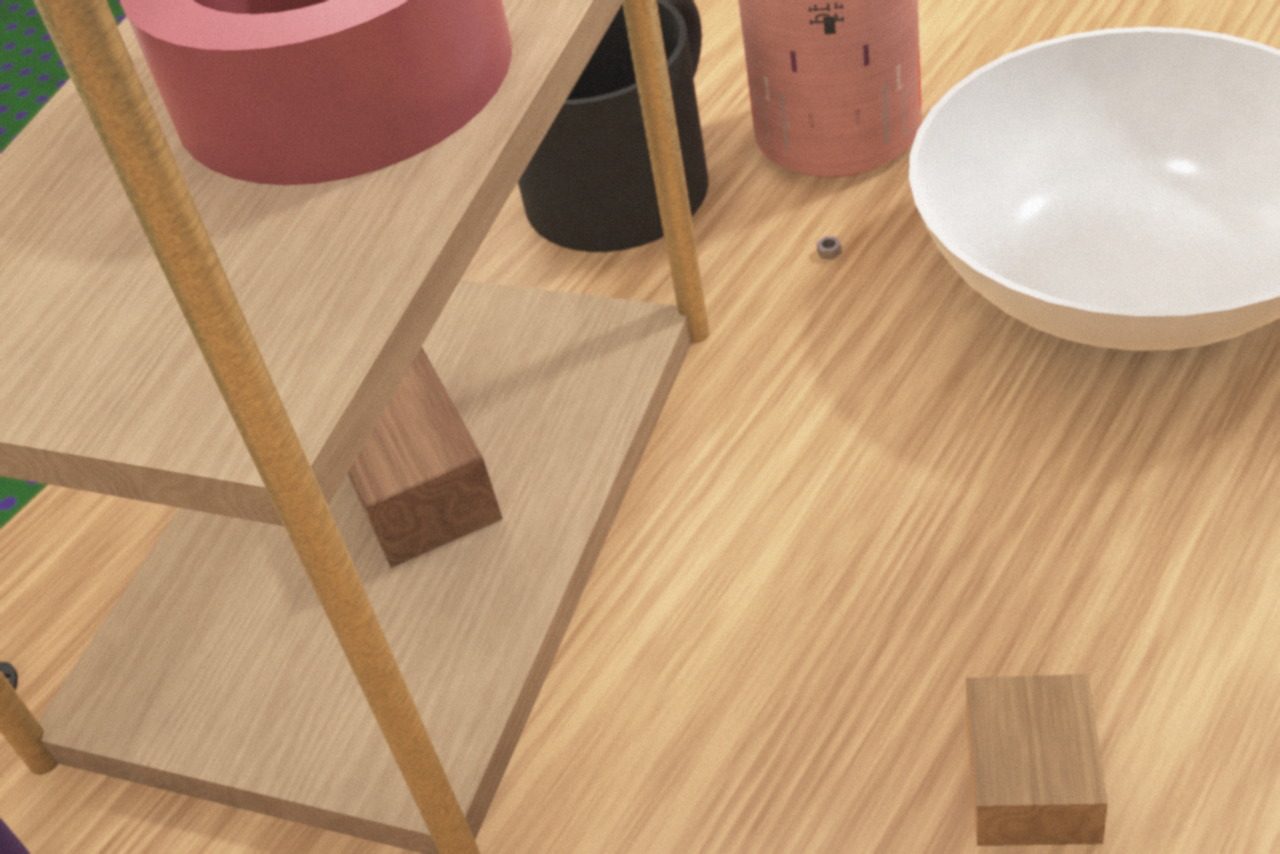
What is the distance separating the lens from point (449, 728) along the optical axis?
553 mm

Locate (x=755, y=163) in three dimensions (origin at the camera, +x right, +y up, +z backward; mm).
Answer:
(54, 124, -767)

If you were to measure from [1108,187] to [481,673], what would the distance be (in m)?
0.35

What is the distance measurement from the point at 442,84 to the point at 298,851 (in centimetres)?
25.9

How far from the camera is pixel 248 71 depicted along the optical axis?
1.512ft

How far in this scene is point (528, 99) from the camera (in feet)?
1.65

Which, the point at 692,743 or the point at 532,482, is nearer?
the point at 692,743

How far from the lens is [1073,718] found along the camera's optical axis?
50.9cm

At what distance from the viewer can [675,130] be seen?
2.014 ft

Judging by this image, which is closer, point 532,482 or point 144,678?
point 144,678

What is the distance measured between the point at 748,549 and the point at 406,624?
0.13 meters

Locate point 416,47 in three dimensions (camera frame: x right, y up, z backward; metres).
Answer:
(-0.065, 0.110, -0.471)

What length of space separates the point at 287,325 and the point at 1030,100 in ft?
1.28

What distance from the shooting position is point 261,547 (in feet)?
2.05

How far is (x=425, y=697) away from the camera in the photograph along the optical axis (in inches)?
22.19

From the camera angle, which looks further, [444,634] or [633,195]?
[633,195]

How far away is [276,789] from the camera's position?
54.7cm

